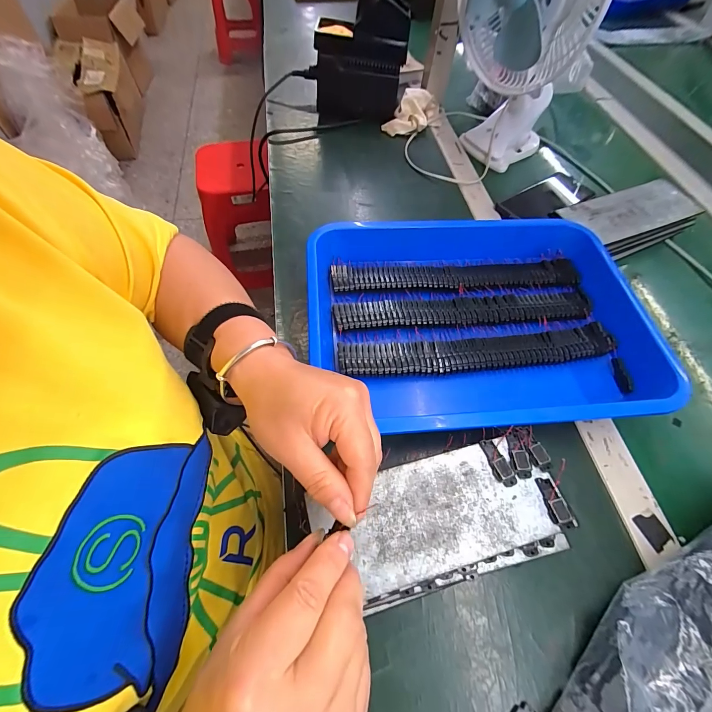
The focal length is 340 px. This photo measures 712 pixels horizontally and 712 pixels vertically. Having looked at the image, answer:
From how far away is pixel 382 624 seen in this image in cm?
25.2

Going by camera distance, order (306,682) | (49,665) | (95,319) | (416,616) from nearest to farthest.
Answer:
1. (306,682)
2. (49,665)
3. (95,319)
4. (416,616)

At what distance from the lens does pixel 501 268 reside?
427 millimetres

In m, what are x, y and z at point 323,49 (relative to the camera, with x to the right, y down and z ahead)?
(-0.055, -0.511, 0.562)

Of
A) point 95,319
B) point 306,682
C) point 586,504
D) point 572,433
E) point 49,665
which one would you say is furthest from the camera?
point 572,433

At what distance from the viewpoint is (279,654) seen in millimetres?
140

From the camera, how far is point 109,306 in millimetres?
216

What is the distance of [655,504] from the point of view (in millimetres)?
309

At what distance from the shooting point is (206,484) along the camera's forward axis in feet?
0.832

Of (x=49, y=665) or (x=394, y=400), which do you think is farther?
(x=394, y=400)

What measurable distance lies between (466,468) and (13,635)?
0.923 feet

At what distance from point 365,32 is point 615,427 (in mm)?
675

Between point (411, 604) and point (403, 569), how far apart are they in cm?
4.4

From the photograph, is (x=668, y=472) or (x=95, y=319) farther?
(x=668, y=472)

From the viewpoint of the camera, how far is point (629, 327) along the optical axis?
36.8 cm

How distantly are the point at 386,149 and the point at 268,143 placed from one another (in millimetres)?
207

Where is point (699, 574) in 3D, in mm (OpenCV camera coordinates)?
(255, 163, 250)

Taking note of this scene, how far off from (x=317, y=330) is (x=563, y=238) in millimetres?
334

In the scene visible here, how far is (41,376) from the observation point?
172mm

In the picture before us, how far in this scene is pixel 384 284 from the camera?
0.406m

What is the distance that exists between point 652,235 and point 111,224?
639 millimetres

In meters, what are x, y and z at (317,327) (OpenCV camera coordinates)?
(-0.039, -0.029, 0.346)

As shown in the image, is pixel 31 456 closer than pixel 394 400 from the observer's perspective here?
Yes
